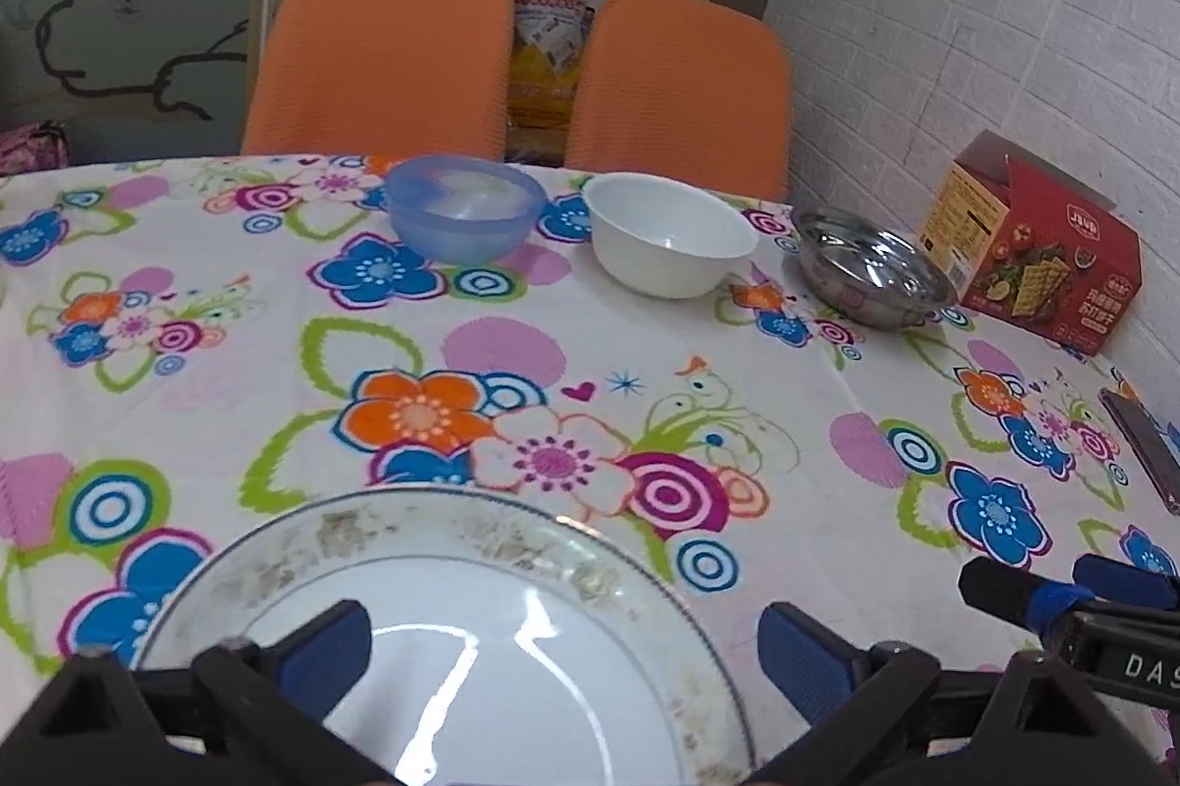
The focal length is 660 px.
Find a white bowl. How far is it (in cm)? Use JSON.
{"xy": [681, 224], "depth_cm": 43.9}
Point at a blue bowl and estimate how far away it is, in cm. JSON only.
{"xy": [466, 195], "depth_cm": 41.0}
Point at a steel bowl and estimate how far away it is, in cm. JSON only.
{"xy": [876, 255], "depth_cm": 48.3}
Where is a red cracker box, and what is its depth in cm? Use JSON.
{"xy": [1033, 252], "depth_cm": 49.2}
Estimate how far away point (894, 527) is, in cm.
30.5
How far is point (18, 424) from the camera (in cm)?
22.4
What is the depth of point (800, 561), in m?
0.277
